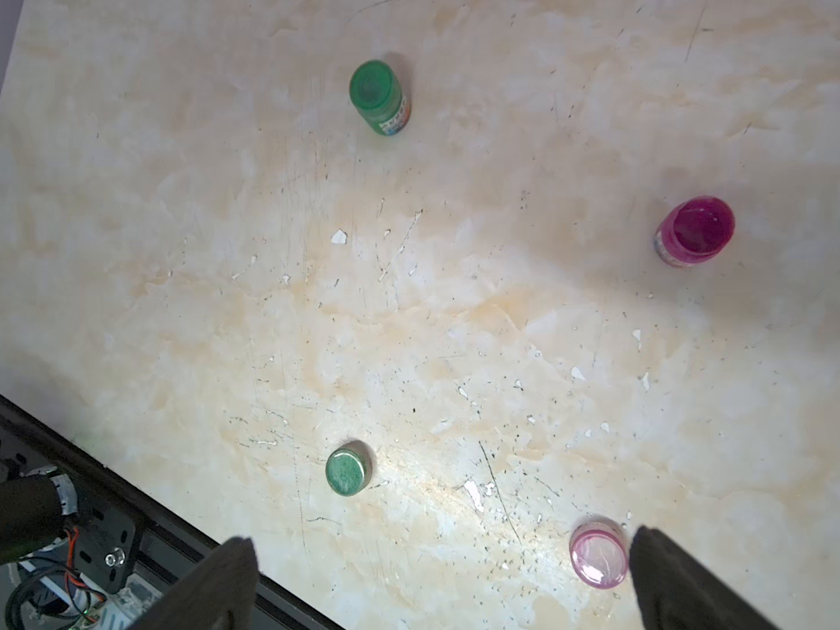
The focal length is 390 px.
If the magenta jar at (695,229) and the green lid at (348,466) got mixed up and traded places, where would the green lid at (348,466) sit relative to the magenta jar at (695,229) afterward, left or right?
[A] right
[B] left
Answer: A
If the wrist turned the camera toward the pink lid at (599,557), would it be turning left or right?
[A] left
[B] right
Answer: B
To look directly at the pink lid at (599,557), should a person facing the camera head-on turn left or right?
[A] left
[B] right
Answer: A
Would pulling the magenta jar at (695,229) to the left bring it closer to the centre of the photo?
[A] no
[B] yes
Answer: B
